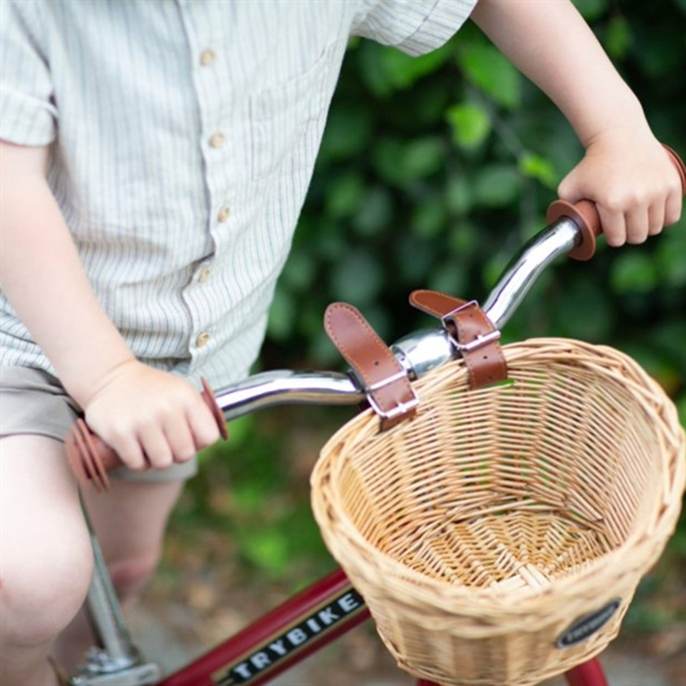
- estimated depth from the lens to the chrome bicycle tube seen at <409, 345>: 1.2 metres
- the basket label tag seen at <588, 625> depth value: 1.1 metres
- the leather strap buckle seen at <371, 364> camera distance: 1.2 metres
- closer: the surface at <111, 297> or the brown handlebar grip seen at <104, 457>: the brown handlebar grip seen at <104, 457>
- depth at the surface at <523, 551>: 1.3 metres
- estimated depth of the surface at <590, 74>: 1.3 metres
